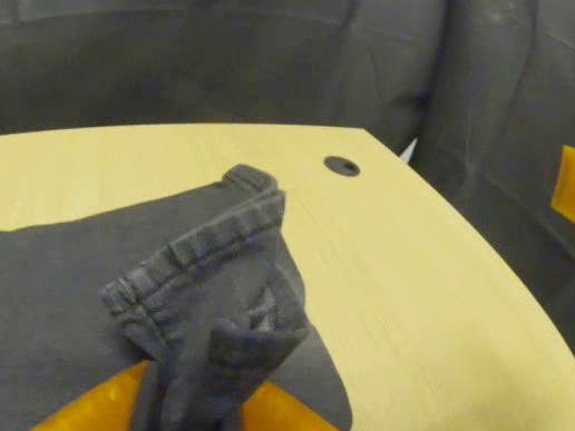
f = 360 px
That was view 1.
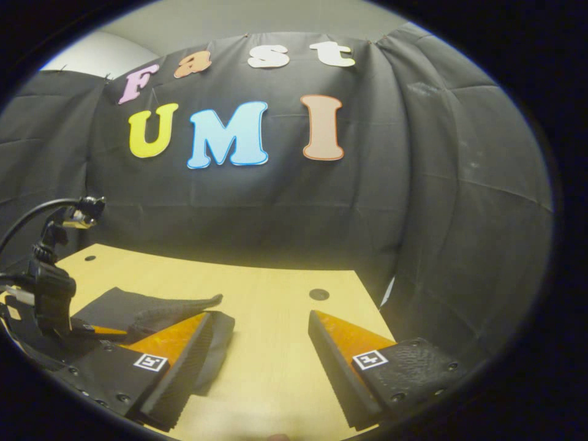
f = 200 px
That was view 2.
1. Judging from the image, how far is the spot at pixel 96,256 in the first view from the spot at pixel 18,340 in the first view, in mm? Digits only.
92
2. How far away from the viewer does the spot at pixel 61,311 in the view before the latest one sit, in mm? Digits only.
179
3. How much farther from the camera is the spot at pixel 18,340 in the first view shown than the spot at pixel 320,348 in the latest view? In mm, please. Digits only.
48
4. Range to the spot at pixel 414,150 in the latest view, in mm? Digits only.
593
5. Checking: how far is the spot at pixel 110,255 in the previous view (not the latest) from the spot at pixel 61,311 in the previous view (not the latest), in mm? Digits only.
64
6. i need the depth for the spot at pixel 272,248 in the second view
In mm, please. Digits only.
669
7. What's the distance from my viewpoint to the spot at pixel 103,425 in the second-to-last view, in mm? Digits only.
77
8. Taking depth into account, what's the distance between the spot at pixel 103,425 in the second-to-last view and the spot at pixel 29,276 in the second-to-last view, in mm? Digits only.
174
